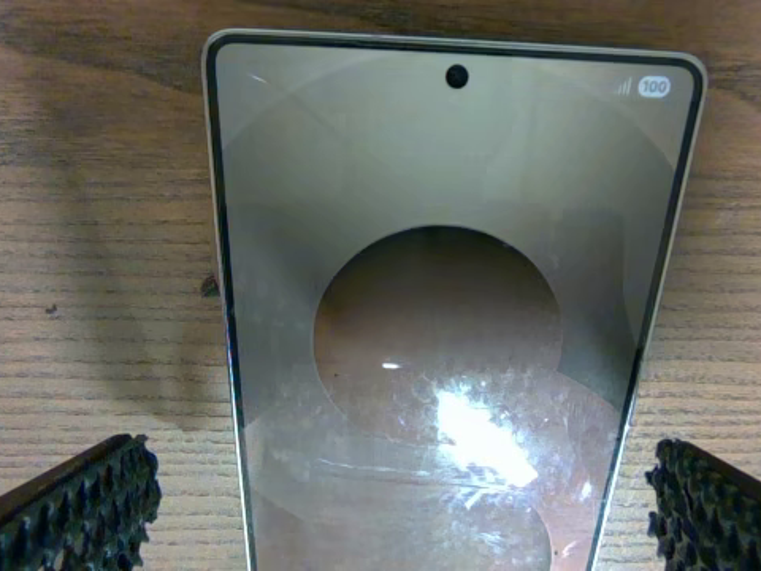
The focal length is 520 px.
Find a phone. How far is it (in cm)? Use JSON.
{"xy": [451, 172], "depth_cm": 9.1}
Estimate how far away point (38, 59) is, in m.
0.08
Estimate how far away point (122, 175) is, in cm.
9.1
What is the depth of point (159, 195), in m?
0.09
